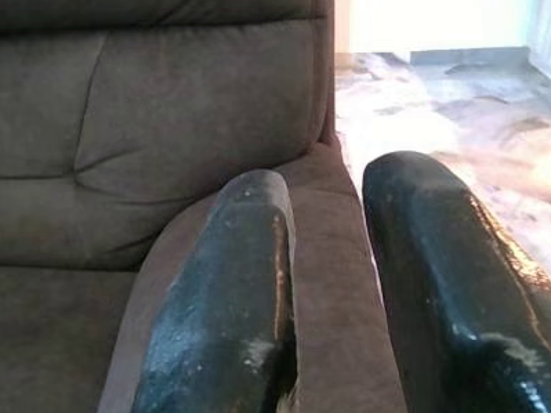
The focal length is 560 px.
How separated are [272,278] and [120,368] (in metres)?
0.509

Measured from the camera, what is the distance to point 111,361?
1.983ft

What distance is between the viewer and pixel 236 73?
69.5 centimetres

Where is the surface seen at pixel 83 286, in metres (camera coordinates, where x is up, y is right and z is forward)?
(-0.105, -0.255, 0.726)

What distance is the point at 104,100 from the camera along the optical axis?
27.84 inches

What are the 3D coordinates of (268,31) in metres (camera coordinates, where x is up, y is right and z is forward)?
(0.225, -0.010, 0.702)

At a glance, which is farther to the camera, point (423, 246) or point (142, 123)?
point (142, 123)

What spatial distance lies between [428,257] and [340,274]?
49.0 cm

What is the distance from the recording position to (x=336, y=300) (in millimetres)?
512

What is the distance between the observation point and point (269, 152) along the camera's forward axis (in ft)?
2.395

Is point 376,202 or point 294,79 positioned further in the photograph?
point 294,79

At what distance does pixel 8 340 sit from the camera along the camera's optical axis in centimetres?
62.3

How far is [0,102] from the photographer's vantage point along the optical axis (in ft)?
2.360

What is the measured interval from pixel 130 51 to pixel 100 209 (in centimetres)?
21.1

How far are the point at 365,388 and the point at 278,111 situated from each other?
0.396m

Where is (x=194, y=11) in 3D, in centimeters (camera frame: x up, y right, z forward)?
(24.5, -10.3, 68.5)

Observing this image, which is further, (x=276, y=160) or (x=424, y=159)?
(x=276, y=160)

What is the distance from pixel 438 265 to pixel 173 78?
67.0 cm

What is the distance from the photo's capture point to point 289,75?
71.1 centimetres

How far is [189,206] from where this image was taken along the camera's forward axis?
0.727 meters

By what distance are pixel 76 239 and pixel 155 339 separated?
732mm
